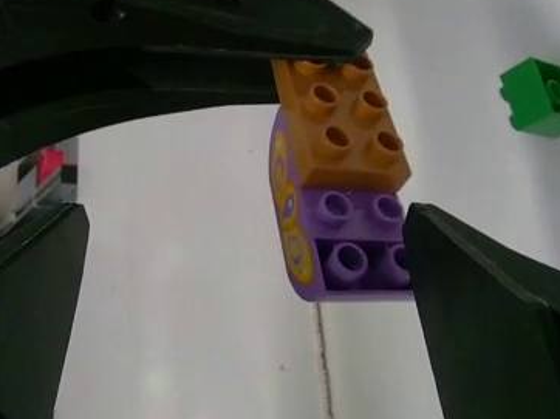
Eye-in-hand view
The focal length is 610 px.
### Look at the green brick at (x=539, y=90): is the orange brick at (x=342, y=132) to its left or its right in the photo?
left

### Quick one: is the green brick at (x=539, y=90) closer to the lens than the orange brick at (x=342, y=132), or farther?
farther

